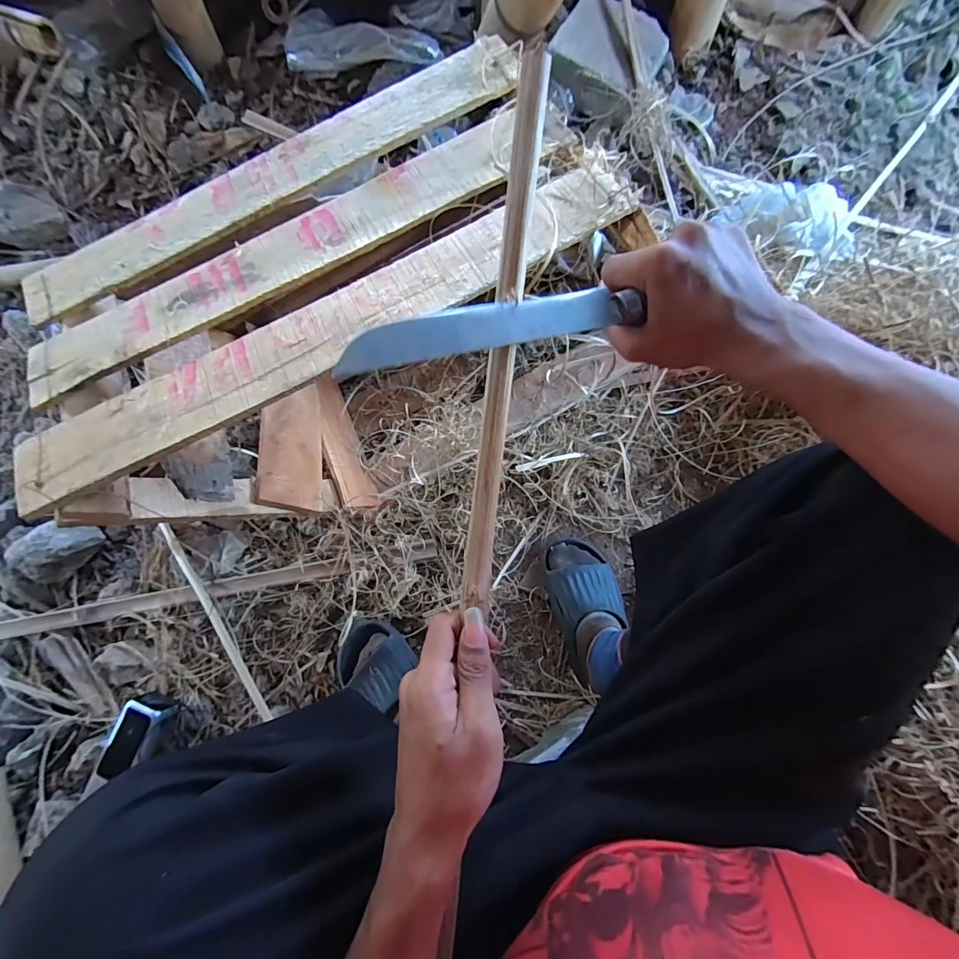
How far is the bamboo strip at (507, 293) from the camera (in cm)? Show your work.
Edge pixels: (540, 39), (474, 605)
True size ≈ 35.2 cm
Apparent size = √((540 − 474)² + (605 − 39)²) = 570 px
Focal length ≈ 430 px
Distance from the camera = focal length × true size ÷ apparent size = 430 × 35.2 ÷ 570 = 26.6 cm
